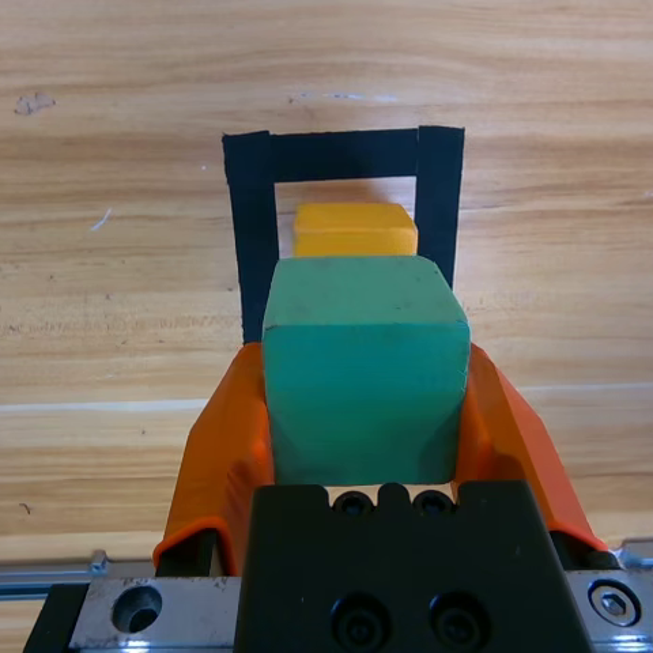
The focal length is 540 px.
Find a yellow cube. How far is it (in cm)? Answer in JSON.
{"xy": [329, 230], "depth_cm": 16.1}
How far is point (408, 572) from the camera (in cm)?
6.8
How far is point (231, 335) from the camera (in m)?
0.265
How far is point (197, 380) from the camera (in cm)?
27.5
